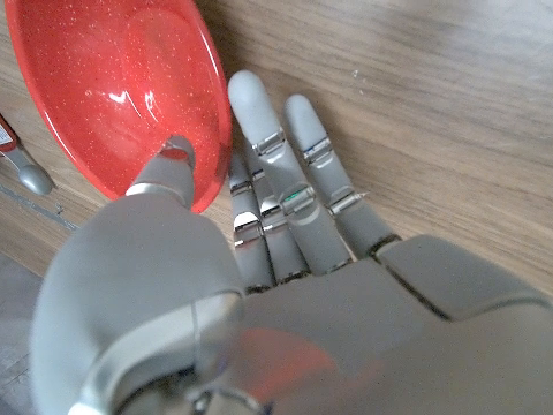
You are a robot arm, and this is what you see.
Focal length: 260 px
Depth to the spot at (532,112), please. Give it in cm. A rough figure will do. Approx. 14 centimetres.
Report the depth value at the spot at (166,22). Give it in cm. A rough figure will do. Approx. 15 centimetres.
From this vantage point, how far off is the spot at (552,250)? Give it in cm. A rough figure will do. Approx. 17 centimetres.
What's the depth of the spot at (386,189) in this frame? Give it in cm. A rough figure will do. Approx. 18 centimetres.
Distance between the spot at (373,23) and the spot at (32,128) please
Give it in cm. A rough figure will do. Approx. 37 centimetres.
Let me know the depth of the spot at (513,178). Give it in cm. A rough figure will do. Approx. 16 centimetres.
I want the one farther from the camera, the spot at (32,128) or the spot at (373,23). The spot at (32,128).
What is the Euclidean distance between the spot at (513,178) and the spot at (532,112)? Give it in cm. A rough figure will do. Approx. 3 centimetres.
